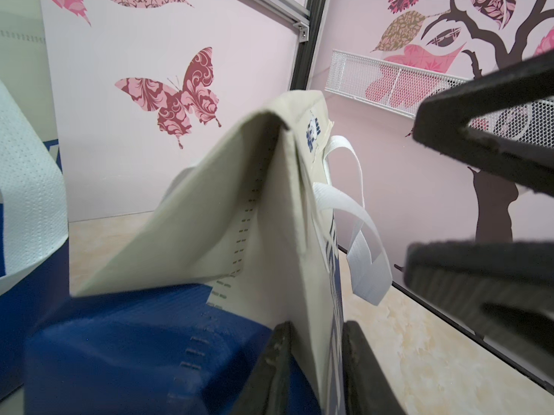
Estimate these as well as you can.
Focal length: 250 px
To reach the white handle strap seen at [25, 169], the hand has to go left.
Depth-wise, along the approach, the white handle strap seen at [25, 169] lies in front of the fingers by 5.1 centimetres.
